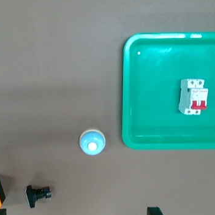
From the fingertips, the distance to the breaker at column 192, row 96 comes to 418mm.
